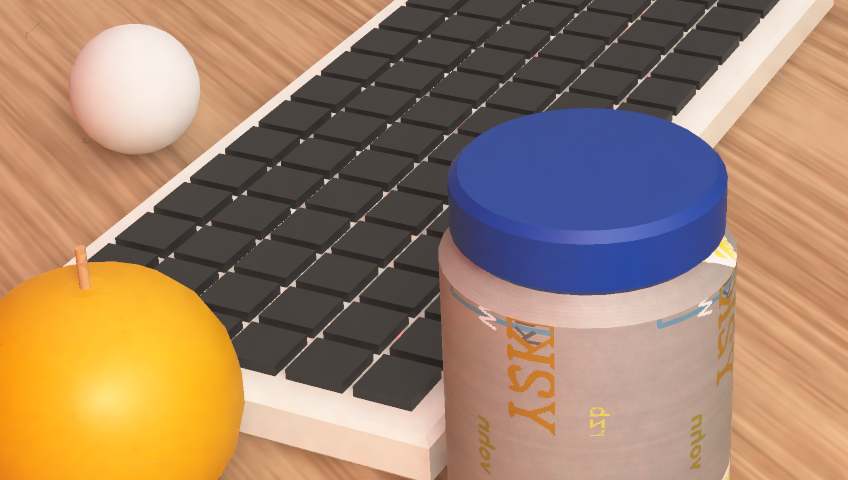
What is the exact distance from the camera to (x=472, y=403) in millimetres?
473

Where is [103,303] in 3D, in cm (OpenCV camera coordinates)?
(-7.1, 1.4, 49.5)

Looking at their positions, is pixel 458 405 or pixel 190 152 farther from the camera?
pixel 190 152

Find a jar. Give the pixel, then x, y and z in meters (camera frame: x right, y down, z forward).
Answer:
(588,302), at (0.033, 0.013, 0.450)

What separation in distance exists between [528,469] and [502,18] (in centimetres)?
28.3

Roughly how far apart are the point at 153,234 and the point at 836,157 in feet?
0.681

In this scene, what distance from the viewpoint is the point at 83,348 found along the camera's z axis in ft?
1.594

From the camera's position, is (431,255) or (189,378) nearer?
(189,378)

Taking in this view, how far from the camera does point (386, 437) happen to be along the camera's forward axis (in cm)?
53.0

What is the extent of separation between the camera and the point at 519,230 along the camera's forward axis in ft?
1.462

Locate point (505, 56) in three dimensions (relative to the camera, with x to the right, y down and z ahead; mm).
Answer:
(26, -58, 700)

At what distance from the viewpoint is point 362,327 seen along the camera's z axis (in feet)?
1.849

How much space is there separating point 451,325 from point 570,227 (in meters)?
0.042

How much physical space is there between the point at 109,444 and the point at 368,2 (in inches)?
12.93

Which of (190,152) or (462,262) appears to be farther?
(190,152)

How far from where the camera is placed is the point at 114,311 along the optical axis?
1.617ft

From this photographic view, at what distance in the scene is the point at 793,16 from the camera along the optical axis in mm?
726

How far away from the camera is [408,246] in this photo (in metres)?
0.598
